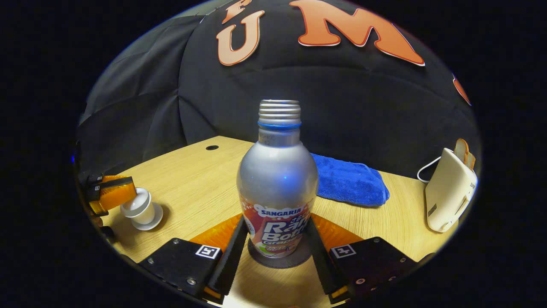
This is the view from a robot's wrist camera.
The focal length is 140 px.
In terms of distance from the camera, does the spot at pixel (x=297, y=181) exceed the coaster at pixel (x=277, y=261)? No.
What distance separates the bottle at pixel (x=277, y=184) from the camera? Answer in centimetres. ~8.0 cm.
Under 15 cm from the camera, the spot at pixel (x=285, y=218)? Yes.
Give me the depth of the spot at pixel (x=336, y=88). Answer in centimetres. ~31.3 cm.
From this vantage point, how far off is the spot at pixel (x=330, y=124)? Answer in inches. ~15.4 in.
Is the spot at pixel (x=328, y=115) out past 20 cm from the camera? Yes.
